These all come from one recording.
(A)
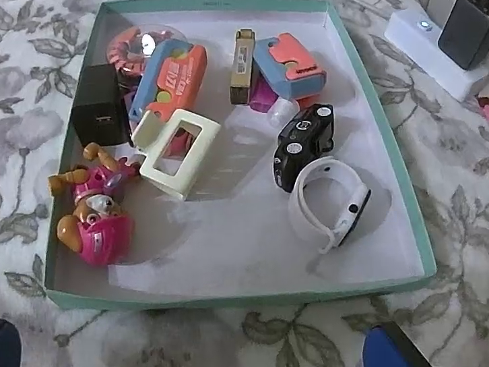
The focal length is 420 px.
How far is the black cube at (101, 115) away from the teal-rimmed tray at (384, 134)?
about 0.203 meters
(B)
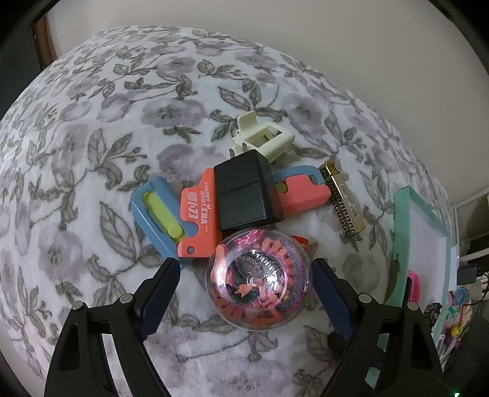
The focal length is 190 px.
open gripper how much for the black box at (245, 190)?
about 0.044 meters
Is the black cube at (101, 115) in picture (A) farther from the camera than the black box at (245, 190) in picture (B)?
yep
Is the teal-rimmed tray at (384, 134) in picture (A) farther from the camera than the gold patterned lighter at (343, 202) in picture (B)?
yep
